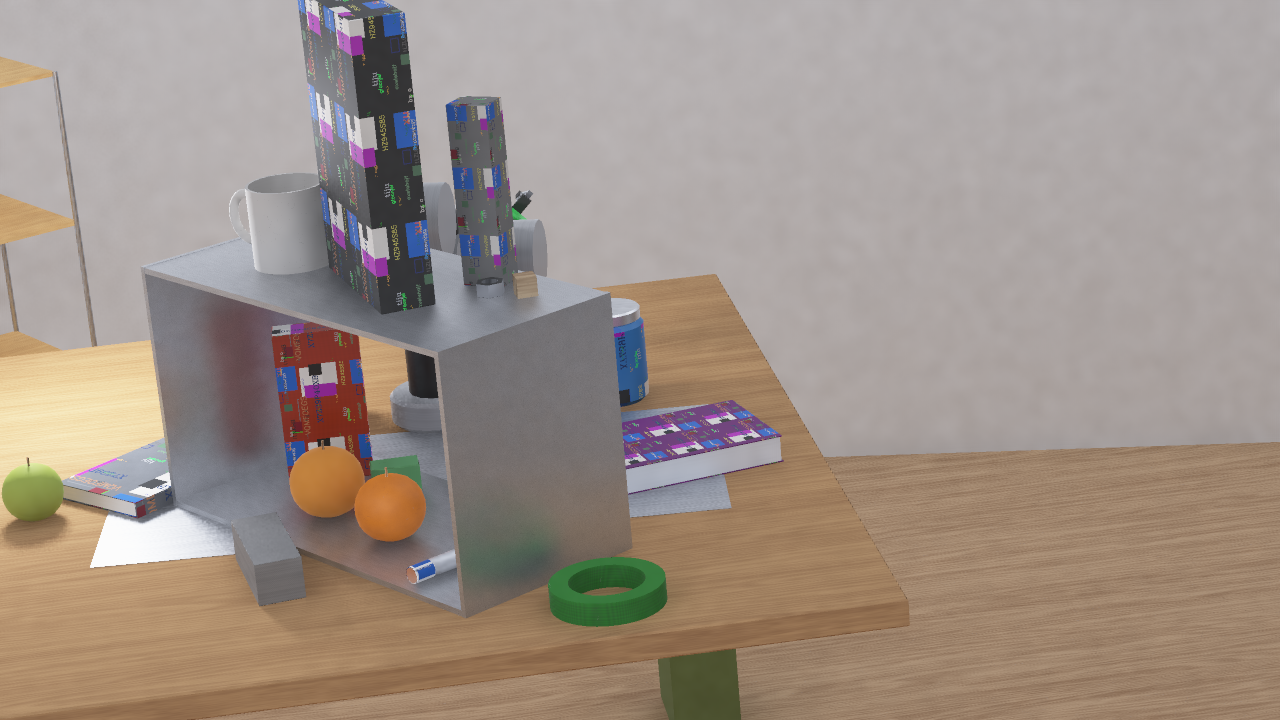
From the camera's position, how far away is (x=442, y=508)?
3.12 meters

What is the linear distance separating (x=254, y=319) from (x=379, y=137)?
1.507ft

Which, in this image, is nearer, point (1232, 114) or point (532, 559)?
point (532, 559)

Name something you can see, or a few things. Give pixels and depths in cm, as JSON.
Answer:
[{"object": "book", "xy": [696, 445], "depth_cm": 317.5}, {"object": "nut", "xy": [490, 287], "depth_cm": 291.5}]

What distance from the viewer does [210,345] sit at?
320.1cm

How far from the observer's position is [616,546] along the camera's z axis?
2.97 m

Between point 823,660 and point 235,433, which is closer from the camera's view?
point 235,433

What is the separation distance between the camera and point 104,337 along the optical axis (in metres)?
5.98

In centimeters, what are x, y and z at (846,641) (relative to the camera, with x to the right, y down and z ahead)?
(35.3, 48.2, 502.6)

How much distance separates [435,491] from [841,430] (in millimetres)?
2757

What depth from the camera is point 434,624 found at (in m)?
2.85

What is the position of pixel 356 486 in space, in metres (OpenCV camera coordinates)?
(-0.299, 0.134, 3.101)

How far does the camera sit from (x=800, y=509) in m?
3.06

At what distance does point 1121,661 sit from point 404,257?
230.6 centimetres

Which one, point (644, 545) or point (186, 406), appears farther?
point (186, 406)

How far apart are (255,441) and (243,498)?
91 mm

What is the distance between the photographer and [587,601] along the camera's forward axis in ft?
9.22

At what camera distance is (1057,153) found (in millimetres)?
5624
